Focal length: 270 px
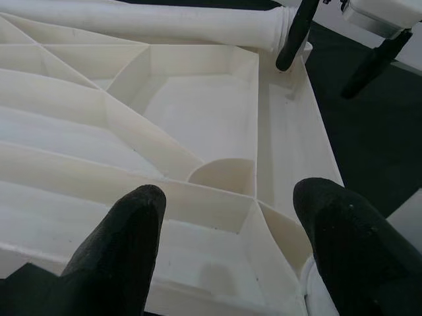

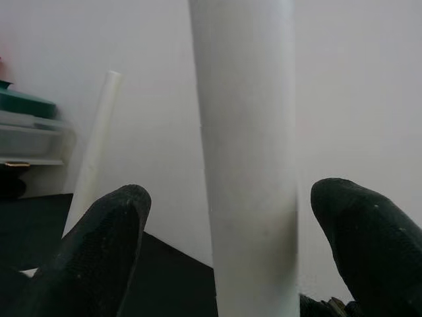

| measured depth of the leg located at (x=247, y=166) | 8.8 cm |
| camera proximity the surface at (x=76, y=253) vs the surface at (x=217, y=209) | the surface at (x=76, y=253) |
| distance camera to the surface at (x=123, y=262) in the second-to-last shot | 6.4 cm |
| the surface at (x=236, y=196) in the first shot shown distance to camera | 14.4 cm |
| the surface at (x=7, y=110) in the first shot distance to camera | 21.1 cm |
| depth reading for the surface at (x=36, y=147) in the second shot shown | 82.3 cm |
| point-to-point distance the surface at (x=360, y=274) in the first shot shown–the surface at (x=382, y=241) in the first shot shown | 1.0 cm |
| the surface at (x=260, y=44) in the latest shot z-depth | 8.2 cm |
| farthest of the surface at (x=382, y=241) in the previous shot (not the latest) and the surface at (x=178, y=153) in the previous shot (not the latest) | the surface at (x=178, y=153) in the previous shot (not the latest) |
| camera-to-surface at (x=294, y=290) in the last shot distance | 9.7 cm |
